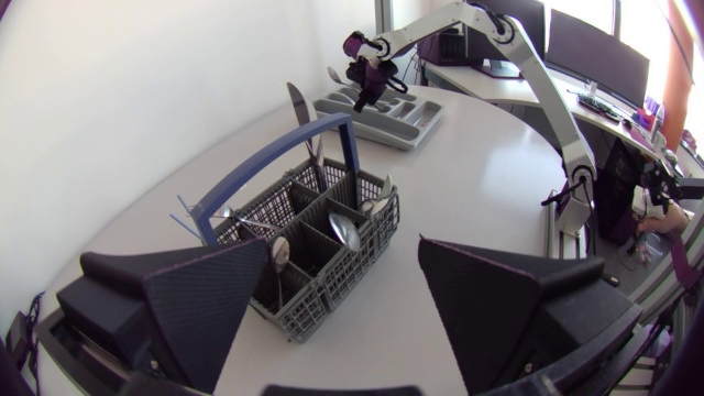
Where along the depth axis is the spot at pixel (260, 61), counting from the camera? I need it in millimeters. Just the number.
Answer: 754
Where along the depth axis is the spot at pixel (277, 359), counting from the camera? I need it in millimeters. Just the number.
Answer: 254
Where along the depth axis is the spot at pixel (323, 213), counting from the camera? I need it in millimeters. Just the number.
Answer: 328
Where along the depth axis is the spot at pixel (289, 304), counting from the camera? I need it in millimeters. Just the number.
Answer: 206
